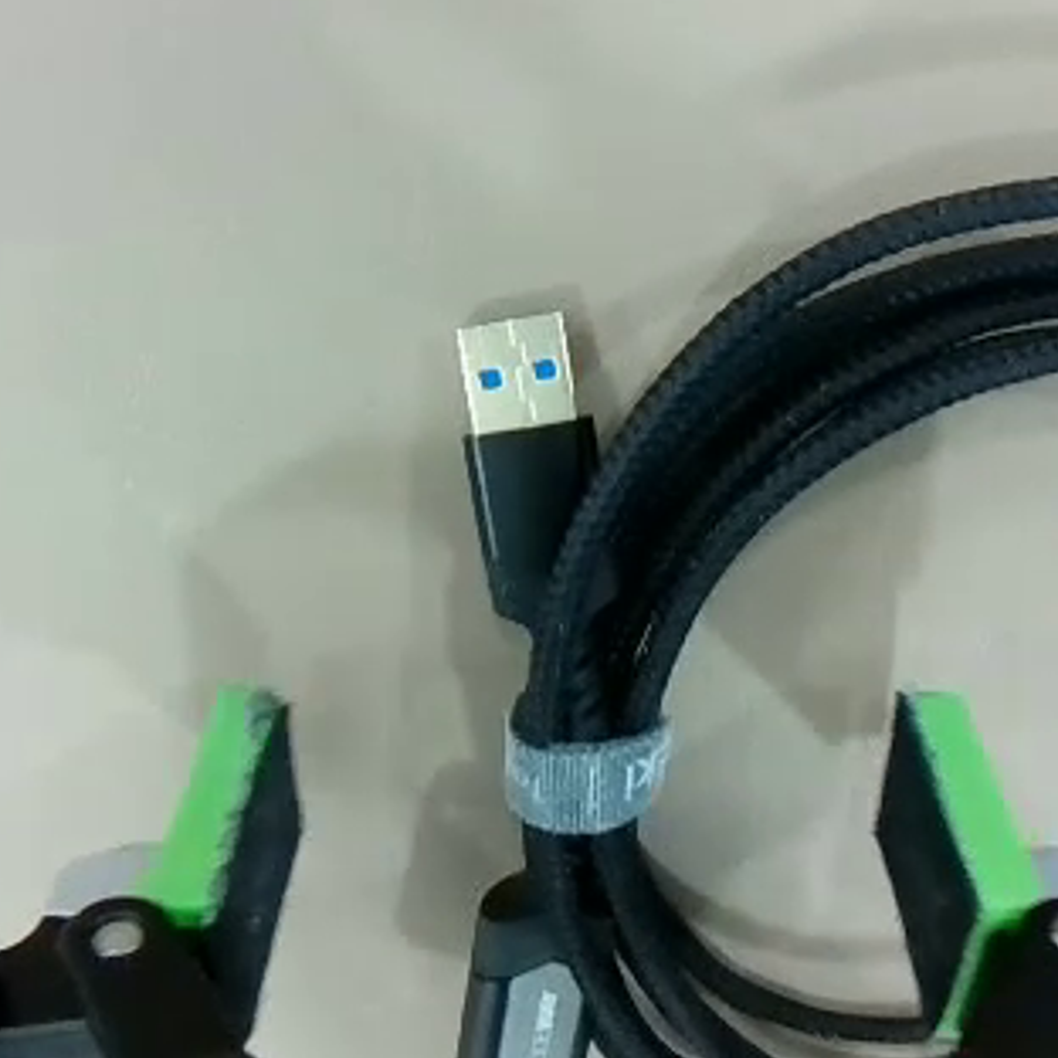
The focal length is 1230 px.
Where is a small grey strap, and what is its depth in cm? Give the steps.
Position in the image: (584, 788)
Opposite edges: (506, 781), (662, 777)
Size in pixels = √((662 - 506)² + (781 - 777)²) = 156 px
Real size ≈ 1.8 cm
Distance = focal length × real size / size in pixels = 1230 × 1.8 / 156 = 14.2 cm
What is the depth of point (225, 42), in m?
0.128
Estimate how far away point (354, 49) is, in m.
0.129
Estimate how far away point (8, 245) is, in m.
0.134
